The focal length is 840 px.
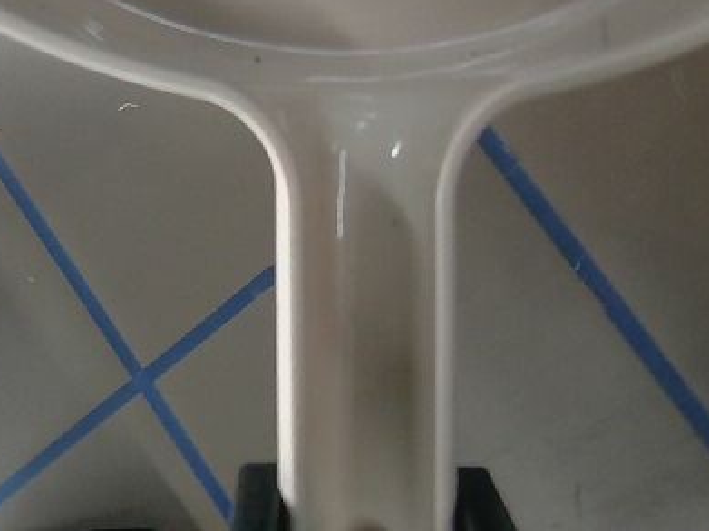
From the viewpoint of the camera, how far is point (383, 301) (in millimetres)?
146

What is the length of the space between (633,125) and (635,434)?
0.485ft

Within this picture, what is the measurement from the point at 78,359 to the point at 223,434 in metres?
0.109

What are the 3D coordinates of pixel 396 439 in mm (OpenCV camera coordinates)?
(7, 30, 145)

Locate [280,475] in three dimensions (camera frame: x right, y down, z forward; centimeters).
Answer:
(-1.3, 3.6, 14.3)

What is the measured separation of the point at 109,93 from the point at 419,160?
0.403 metres

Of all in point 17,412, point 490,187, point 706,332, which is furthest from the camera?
point 17,412

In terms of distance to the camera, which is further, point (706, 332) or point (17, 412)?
point (17, 412)

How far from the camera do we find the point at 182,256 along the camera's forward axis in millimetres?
488

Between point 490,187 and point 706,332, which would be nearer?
point 706,332

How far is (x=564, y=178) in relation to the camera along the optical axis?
42.2cm

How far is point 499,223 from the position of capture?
42.9 cm

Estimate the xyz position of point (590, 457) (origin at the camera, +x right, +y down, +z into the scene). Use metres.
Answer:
(0.117, 0.095, 0.418)

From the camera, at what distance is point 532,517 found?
42.3 centimetres

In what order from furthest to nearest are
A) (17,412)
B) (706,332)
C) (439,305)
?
(17,412), (706,332), (439,305)

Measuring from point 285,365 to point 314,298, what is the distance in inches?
0.50

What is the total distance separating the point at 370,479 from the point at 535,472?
302 mm

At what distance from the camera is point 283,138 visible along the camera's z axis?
14.6 centimetres

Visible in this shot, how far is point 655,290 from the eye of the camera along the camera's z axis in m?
0.409

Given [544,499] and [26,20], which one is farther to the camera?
[544,499]

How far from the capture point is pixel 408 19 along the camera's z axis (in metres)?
0.190

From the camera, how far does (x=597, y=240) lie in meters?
0.417

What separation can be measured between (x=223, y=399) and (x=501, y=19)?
0.339m
